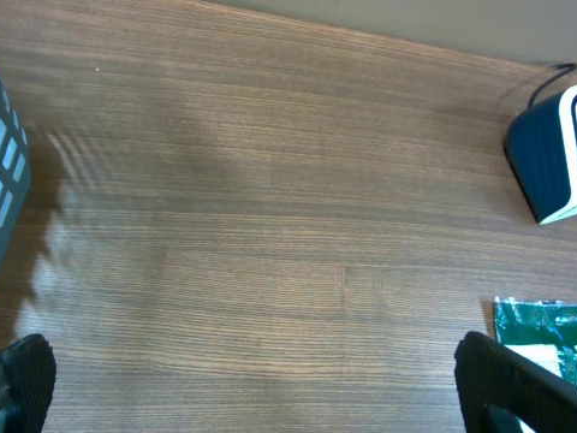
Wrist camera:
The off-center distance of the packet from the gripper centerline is 29.2 cm to the right.
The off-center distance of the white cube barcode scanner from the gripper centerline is 29.0 cm to the right.
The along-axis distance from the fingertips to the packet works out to 21.4 cm.
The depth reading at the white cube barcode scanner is 35.7 cm.
